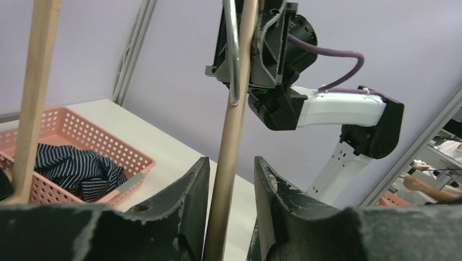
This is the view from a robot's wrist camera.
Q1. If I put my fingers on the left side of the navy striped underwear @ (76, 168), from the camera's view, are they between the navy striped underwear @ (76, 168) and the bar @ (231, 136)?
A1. no

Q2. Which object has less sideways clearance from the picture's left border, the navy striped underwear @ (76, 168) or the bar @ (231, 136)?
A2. the navy striped underwear

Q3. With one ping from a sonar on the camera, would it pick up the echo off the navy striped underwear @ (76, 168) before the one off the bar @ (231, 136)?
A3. no

